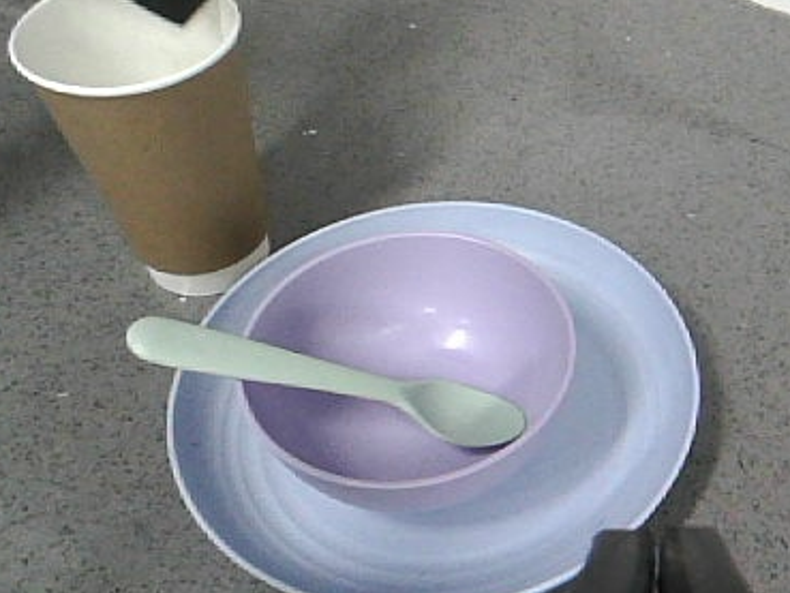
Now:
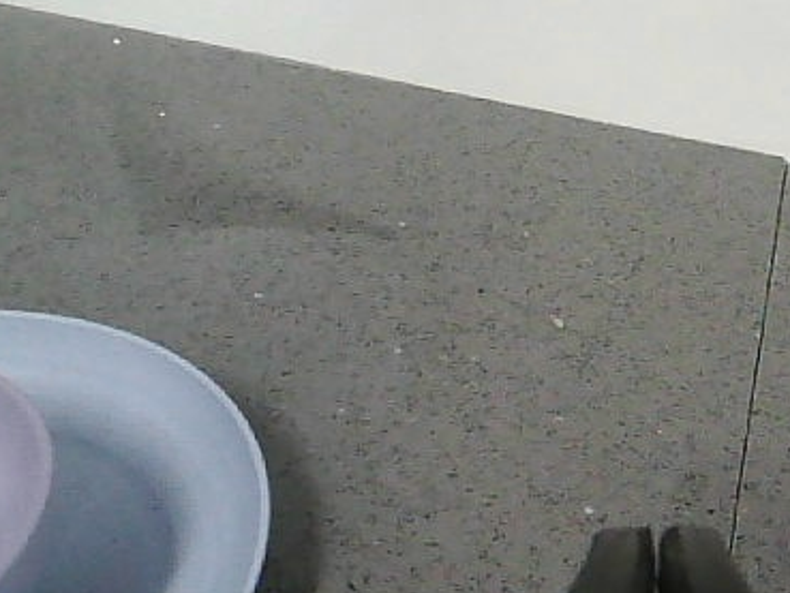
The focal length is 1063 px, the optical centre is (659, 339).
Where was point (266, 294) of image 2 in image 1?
[696, 215]
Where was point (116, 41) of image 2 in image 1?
out of view
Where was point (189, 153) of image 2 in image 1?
[646, 77]
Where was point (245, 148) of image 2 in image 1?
[689, 78]
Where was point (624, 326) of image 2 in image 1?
out of view
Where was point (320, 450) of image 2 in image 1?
[726, 354]
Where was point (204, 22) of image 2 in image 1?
out of view
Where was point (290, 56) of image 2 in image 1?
out of view
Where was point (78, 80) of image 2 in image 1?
out of view
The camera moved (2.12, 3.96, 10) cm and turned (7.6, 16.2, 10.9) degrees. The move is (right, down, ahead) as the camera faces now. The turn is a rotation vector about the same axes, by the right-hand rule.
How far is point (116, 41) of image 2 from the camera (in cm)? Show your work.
In image 1: out of view, so can't triangulate
Estimated depth ≈ 61.1 cm
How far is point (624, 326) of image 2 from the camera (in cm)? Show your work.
In image 1: out of view, so can't triangulate
Estimated depth ≈ 46.7 cm
